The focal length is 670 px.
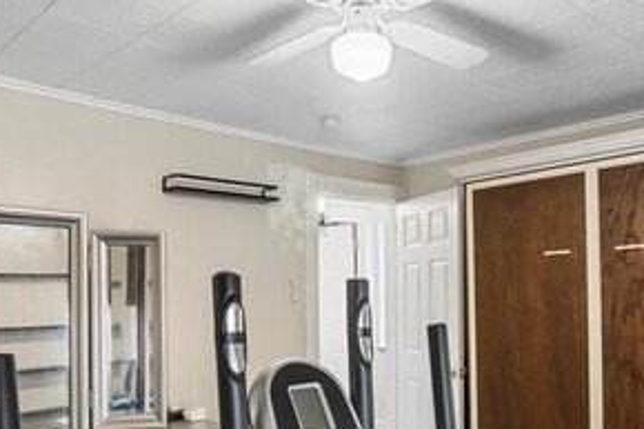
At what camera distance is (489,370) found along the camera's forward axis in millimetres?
3690

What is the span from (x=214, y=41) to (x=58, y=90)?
1.02m

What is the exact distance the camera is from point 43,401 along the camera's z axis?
3005mm

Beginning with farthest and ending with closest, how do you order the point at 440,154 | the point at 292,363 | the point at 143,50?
the point at 440,154 > the point at 143,50 > the point at 292,363

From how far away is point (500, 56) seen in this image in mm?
2818

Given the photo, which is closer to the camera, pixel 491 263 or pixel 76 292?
pixel 76 292

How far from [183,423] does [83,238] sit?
102cm

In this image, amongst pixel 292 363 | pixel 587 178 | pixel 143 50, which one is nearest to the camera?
pixel 292 363

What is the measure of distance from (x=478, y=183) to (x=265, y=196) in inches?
48.9

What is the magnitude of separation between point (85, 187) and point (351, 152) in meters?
1.81

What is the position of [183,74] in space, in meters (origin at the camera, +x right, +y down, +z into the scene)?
(-0.60, -0.60, 3.09)

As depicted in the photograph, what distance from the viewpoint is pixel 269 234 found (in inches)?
160

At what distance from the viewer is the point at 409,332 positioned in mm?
4467

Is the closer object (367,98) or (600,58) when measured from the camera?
(600,58)

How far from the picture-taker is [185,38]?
105 inches

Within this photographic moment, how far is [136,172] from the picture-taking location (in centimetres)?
357

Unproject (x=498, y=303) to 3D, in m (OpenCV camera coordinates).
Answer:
(0.99, 0.50, 3.68)

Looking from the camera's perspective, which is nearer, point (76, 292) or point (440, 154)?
point (76, 292)

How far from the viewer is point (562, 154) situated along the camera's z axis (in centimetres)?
341

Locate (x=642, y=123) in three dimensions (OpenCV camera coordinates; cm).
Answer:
(174, -48, 362)

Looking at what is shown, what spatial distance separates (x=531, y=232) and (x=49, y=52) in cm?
243

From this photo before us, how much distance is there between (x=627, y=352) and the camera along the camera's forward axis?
121 inches

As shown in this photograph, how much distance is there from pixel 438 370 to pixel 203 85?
2042 millimetres
